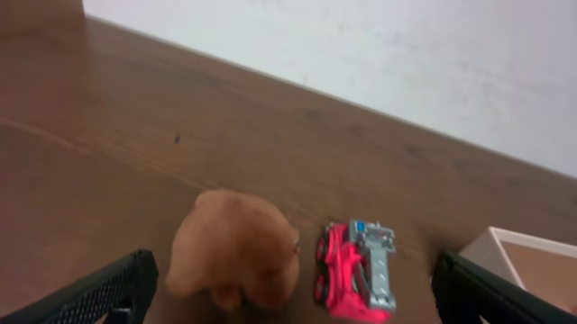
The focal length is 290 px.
Operator: From fingertips to the brown plush toy, what's the distance (centimeters)? No need to be exact.
Robot: Estimated at 13 cm.
